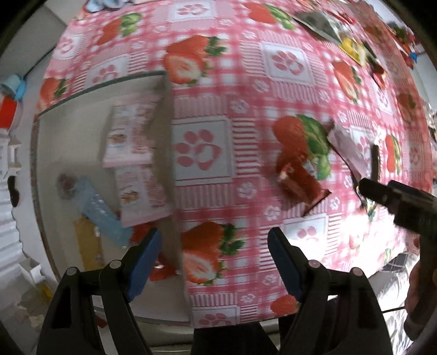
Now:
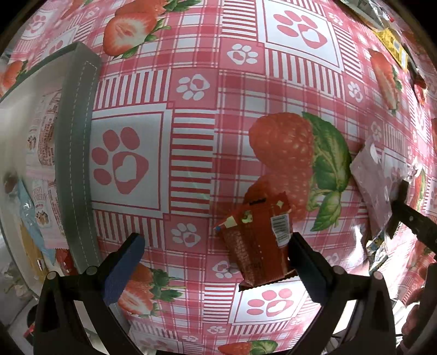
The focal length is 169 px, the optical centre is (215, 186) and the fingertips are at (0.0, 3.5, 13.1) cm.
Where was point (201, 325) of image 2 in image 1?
[258, 277]
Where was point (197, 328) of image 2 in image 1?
[254, 281]
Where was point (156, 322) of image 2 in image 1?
[220, 286]
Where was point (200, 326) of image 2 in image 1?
[257, 278]
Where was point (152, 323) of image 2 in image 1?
[215, 290]
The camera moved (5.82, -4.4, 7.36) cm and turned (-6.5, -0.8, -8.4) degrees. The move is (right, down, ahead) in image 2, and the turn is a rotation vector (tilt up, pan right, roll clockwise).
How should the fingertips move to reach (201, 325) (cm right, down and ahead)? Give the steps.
Match in image 1: (258, 277)
Lens distortion: too large to triangulate
Depth ≈ 13.6 cm
Right of the camera ≈ -1.5 cm
Down from the camera ≈ 15.2 cm
From the fingertips = (right, down, depth) - fingertips = (-1.5, 15.2, 13.6) - (0.0, 3.5, 13.1) = (-1.5, 11.7, 0.5) cm
Would the fingertips close on that exact spot? no
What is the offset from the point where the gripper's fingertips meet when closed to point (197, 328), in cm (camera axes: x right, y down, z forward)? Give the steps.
Match in image 1: (254, 281)
Lens distortion: too large to triangulate
Depth ≈ 13.7 cm
Right of the camera ≈ -2.0 cm
Down from the camera ≈ 15.9 cm
From the fingertips = (right, down, depth) - fingertips = (-2.0, 15.9, 13.7) - (0.0, 3.5, 13.1) = (-2.0, 12.4, 0.6) cm
Would the fingertips close on that exact spot? no
